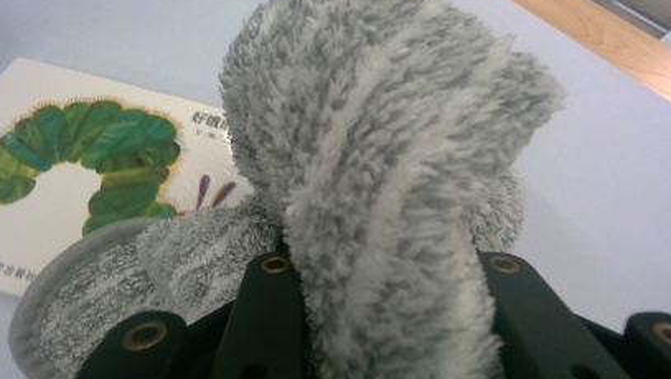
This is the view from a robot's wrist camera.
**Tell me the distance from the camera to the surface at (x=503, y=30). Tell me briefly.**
Looks like 0.28 m.

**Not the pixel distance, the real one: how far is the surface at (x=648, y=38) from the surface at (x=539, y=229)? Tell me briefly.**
Somewhere around 0.27 m.

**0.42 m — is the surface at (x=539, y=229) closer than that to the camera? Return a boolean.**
True

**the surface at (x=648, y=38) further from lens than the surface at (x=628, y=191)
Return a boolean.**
True

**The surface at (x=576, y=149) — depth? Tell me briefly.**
Depth: 0.23 m.

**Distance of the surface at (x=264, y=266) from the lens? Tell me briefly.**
It's 0.08 m away.

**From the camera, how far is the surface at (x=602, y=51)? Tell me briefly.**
0.31 m from the camera.

